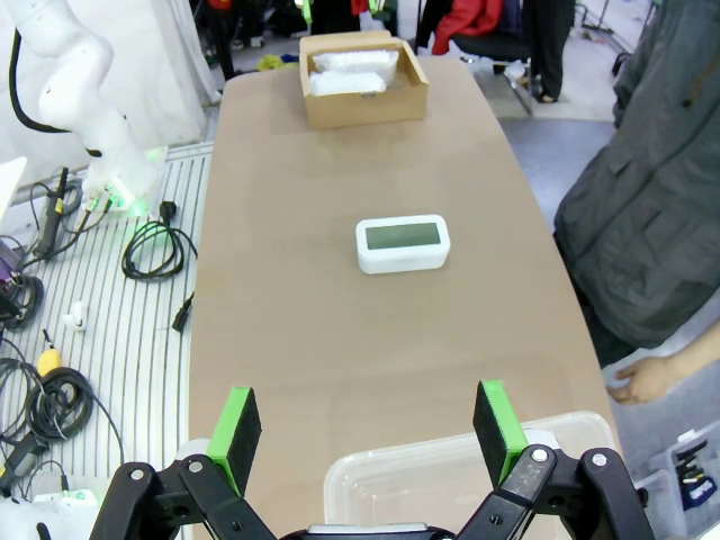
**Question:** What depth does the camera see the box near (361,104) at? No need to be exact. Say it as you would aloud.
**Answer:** thirty inches

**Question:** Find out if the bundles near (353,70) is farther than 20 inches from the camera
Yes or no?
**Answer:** yes

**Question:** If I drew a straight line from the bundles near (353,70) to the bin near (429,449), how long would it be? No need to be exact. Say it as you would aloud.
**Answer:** twenty-nine inches

